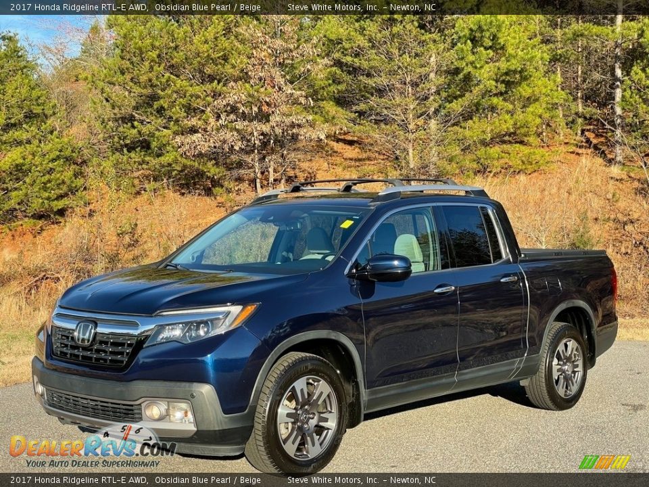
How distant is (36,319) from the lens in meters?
13.6

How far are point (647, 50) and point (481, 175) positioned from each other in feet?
29.1

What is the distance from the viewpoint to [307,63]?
29.7 meters

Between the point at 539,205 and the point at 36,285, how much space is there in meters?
15.9

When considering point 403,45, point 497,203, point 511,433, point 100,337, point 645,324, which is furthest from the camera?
point 403,45

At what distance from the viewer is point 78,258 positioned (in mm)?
20266

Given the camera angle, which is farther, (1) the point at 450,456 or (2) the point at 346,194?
(2) the point at 346,194

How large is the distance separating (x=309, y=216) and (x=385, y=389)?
60.7 inches

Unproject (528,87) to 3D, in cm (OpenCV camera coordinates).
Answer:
(869, -664, 3288)

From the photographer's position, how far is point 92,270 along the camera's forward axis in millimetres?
20188

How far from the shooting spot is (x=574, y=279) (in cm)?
730

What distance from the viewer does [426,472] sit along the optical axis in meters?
5.18

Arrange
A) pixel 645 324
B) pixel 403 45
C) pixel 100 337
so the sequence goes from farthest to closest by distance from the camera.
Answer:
pixel 403 45 → pixel 645 324 → pixel 100 337

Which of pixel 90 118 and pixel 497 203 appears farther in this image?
pixel 90 118

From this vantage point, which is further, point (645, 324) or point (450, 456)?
point (645, 324)

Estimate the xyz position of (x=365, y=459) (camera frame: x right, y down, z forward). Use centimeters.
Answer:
(29, 152, 542)

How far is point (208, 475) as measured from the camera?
5.09 metres

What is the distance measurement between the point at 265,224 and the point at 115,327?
1937 millimetres

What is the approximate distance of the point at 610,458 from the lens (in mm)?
5516

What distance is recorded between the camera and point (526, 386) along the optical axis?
22.9 ft

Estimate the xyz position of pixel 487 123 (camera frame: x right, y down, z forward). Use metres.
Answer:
(6.67, -4.92, 31.64)

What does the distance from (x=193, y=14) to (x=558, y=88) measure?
1957 centimetres

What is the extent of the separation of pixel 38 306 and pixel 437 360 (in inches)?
509
